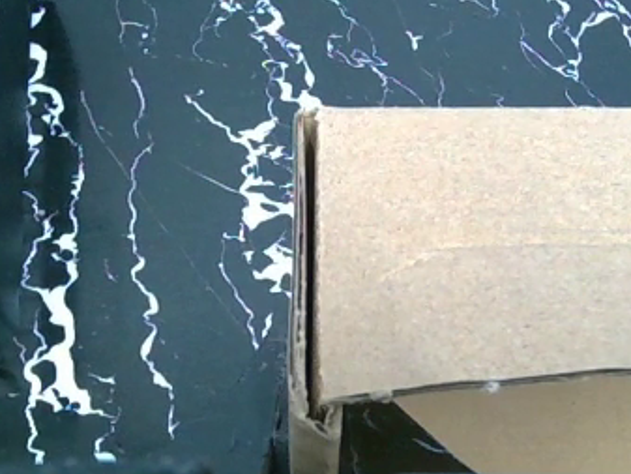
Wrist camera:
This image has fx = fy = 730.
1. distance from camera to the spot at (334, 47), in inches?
16.4 in
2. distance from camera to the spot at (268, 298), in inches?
12.4 in
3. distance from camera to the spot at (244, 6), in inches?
17.2 in
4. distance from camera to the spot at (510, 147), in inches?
4.2 in
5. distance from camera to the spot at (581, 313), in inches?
3.4 in
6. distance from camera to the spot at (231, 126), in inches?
14.9 in
